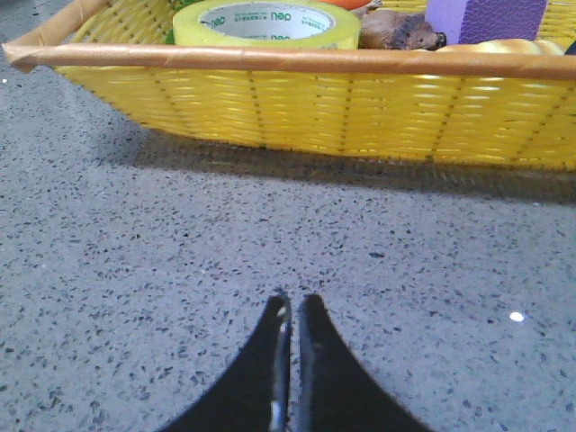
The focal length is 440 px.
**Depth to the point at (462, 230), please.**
204 millimeters

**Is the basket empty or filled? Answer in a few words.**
Filled with several items

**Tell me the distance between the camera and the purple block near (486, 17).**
307 millimeters

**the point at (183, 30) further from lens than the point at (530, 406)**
yes

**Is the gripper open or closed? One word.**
Closed

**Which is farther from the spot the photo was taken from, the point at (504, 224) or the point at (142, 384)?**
the point at (504, 224)

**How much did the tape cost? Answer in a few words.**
Can't tell from the photo

